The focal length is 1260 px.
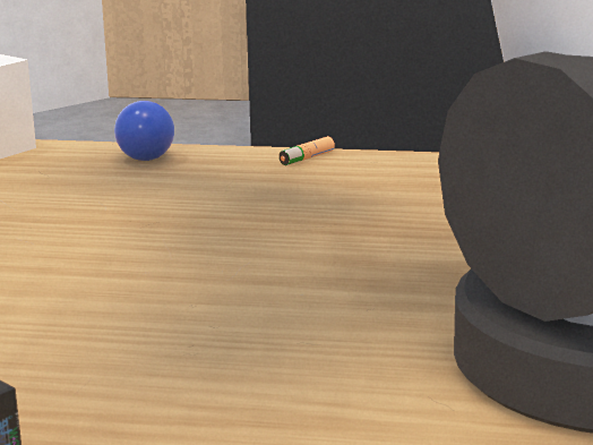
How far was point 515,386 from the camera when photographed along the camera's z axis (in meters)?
0.509

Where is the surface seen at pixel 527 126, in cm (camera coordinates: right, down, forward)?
(9.0, -3.7, 48.7)

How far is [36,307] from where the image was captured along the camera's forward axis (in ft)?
2.065

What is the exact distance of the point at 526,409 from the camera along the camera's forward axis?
1.666 ft

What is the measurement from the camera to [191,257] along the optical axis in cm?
68.9

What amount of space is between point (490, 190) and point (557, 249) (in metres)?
0.040

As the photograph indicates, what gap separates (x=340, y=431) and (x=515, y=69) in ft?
0.522

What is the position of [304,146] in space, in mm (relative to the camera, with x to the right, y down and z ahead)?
(6, -51, 849)

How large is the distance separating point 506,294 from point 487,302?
1.9 cm

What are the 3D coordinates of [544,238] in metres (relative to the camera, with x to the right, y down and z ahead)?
(0.097, 0.006, 0.493)

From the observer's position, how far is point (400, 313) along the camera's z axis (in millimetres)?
614

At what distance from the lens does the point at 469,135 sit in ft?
1.690

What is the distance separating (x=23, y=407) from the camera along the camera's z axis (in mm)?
531

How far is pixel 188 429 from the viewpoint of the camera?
0.510 meters

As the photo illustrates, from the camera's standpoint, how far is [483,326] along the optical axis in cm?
52.0
